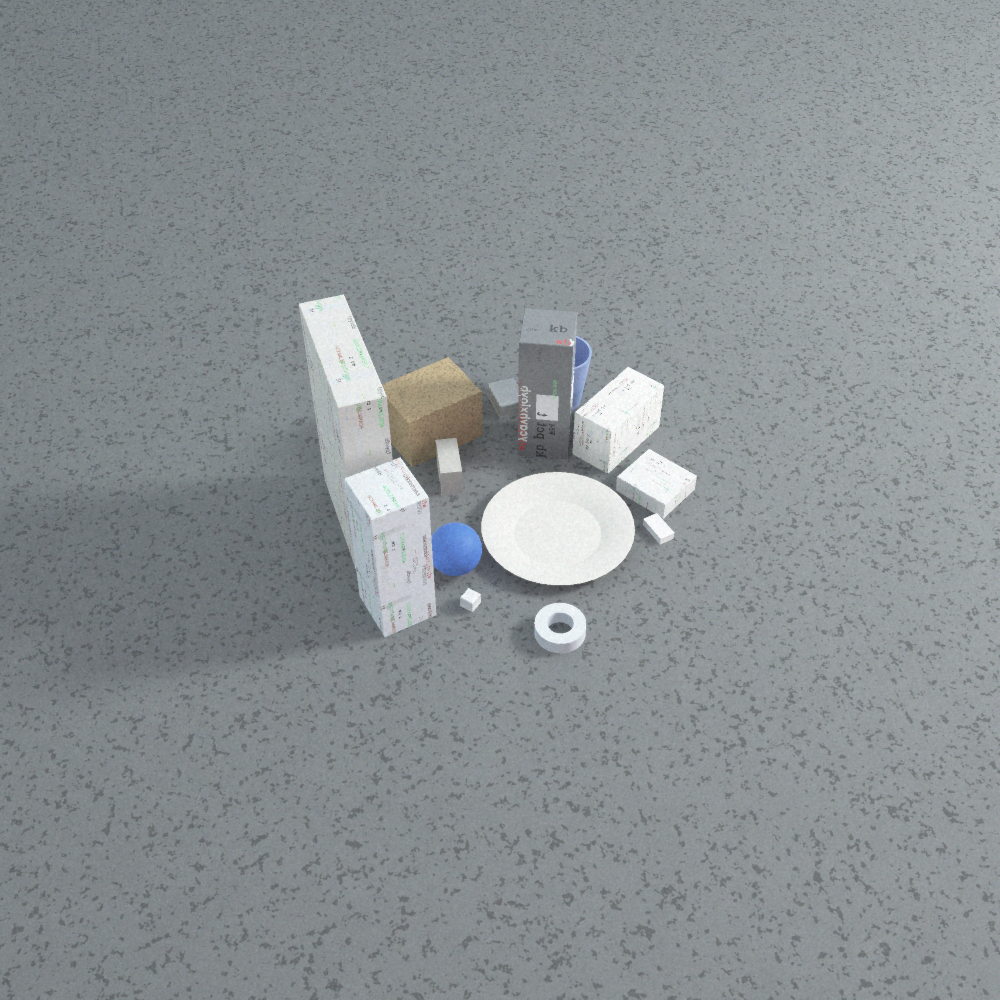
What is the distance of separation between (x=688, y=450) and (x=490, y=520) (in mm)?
308

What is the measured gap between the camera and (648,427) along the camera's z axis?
1719mm

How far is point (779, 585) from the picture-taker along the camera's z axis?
1.549 m

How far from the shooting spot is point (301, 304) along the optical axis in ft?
4.799

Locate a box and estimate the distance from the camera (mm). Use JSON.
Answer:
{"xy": [392, 545], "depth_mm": 1391}

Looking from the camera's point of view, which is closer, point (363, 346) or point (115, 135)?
point (363, 346)

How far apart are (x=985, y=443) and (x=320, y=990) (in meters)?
1.135

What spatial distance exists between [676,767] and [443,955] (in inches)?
12.87

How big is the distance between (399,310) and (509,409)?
30.0 centimetres

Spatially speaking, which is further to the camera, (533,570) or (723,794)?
(533,570)

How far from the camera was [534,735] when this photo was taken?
140.0 cm

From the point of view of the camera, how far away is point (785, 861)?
1.293 m

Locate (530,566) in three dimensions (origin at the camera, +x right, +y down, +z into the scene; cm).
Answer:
(3.8, 8.3, 155.8)

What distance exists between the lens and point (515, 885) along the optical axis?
127.6cm

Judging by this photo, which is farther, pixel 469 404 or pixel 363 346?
pixel 469 404

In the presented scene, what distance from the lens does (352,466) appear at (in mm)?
1406

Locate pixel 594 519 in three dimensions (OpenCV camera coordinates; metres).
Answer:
(0.123, 0.025, 1.622)

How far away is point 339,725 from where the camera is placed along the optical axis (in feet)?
4.625
